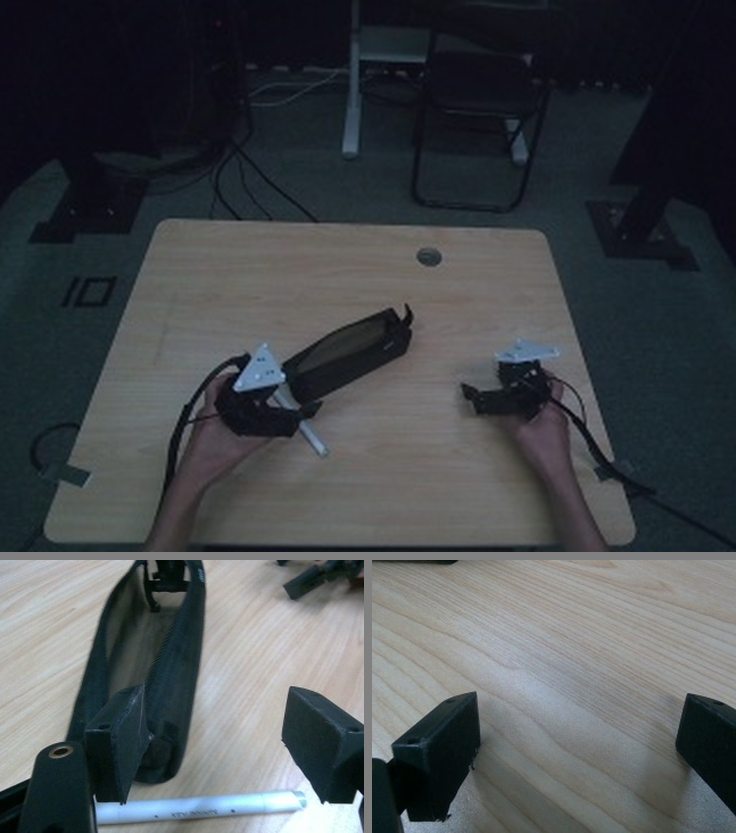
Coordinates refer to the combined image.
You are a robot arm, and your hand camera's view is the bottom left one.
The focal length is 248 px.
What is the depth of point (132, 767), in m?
0.08
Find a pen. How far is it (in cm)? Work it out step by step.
Position in the image: (197, 806)
Edge pixels: (200, 797), (201, 817)
Apparent span = √((201 - 200)² + (817 - 797)²) = 20 px
True span ≈ 1.2 cm
Depth = focal length × true span / apparent span = 248 × 1.2 / 20 = 14.9 cm
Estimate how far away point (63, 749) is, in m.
0.07
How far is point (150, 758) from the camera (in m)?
0.13
